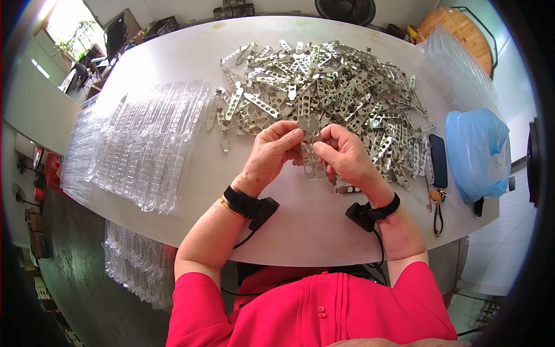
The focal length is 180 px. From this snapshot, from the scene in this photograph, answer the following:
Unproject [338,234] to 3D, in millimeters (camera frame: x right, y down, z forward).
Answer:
(149, 155, 343)

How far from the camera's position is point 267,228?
35.9 cm

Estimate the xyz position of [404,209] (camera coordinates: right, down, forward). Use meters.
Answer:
(0.252, 0.089, 0.256)

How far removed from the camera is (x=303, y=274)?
0.369m

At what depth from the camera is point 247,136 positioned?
41.6 centimetres

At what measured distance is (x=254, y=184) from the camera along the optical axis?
1.021 feet

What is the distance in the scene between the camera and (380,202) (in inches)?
10.16

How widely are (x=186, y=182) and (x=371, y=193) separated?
389 mm

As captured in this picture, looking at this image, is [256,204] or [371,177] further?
[256,204]

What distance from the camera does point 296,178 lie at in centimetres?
38.0

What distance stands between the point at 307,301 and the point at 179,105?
516 mm

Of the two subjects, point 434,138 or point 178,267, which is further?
point 434,138

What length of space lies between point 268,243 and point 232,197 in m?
0.133

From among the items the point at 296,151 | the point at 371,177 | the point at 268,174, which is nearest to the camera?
the point at 371,177

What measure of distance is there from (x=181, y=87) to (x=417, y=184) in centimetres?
70.9

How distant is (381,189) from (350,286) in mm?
171

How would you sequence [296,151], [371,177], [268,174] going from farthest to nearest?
[296,151] → [268,174] → [371,177]

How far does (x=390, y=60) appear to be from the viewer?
1.562 ft

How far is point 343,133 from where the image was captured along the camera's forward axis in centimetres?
28.1

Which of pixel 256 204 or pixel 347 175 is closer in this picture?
pixel 347 175

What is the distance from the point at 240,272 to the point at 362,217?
0.383m

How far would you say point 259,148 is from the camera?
309 mm

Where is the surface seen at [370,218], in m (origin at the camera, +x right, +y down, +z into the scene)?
(0.200, 0.112, 0.300)
